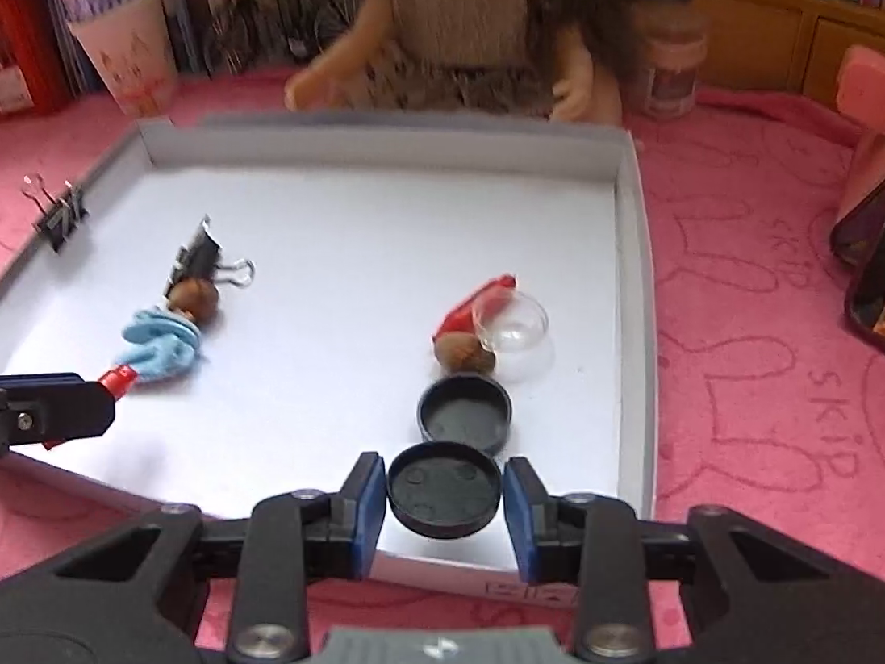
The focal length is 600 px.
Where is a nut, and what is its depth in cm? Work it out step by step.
Pixel: (457, 351)
Endpoints: (434, 351), (494, 354)
Span in the image = sqrt((494 - 434)^2 + (354 - 351)^2) = 60 px
Physical span: about 2.3 cm
Distance = focal length * physical span / span in the image = 600 * 2.3 / 60 = 23.0 cm
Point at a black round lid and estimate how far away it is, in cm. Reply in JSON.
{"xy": [443, 489], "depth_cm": 15.4}
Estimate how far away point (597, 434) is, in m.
0.21
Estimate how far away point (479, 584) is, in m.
0.16
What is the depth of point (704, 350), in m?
0.24
